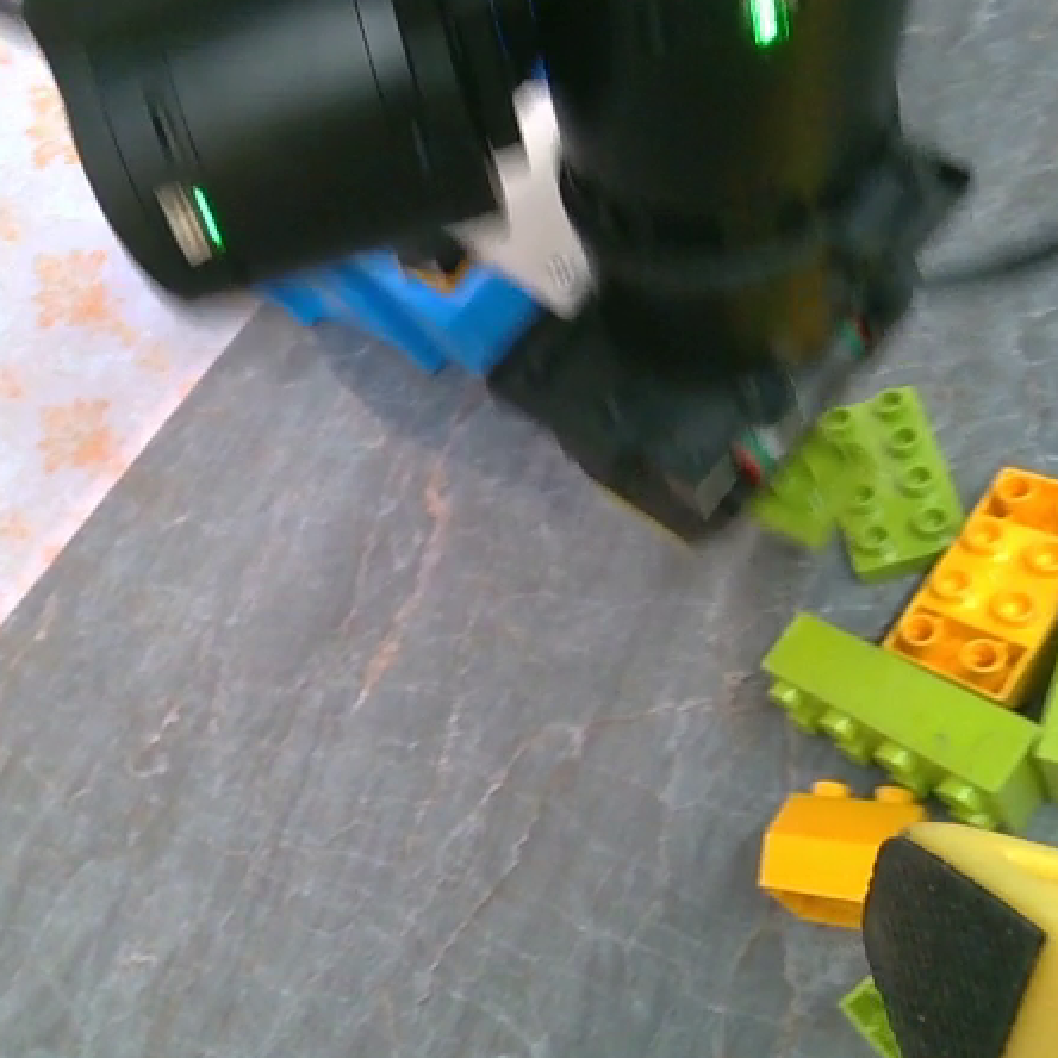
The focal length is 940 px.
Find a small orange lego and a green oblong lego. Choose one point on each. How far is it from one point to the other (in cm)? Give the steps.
Small orange lego: at (837, 844), depth ~ 22.0 cm
Green oblong lego: at (901, 720), depth ~ 22.7 cm
Offset in the image plane ~ 3.4 cm
Depth offset = 22.7 - 22.0 = 0.7 cm
Straight-line distance = sqrt(offset in the image plane**2 + depth offset**2) = sqrt(3.4**2 + 0.7**2) = 3.5 cm
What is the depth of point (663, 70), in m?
0.131
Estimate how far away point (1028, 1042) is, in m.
0.072
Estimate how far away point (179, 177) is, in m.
0.140
